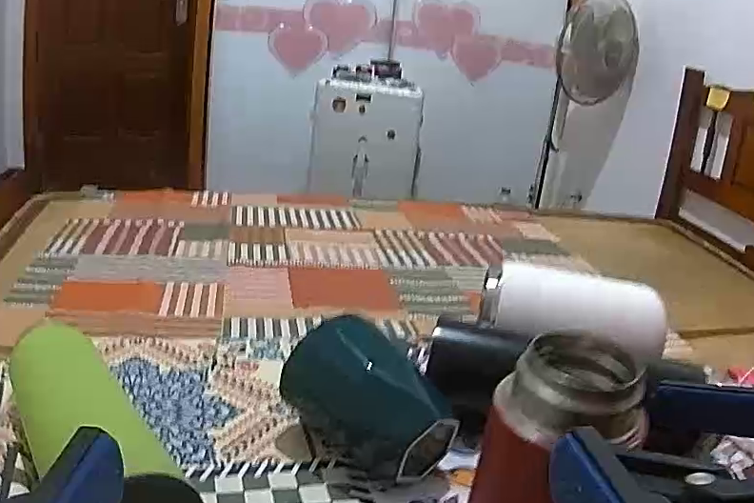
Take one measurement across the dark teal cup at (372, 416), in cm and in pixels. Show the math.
Physical size ≈ 10.0 cm
Edge pixels: (308, 331), (417, 476)
Size in pixels = √((417 - 308)² + (476 - 331)²) = 181 px
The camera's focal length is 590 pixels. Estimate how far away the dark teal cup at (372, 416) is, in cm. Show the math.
Distance = focal length × physical size / size in pixels = 590 × 10.0 / 181 = 32.6 cm
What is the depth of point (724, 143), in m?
1.449
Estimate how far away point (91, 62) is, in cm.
249.5
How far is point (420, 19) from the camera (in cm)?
214.1
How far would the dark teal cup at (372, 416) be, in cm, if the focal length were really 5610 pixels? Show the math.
Distance = focal length × physical size / size in pixels = 5610 × 10.0 / 181 = 309.9 cm
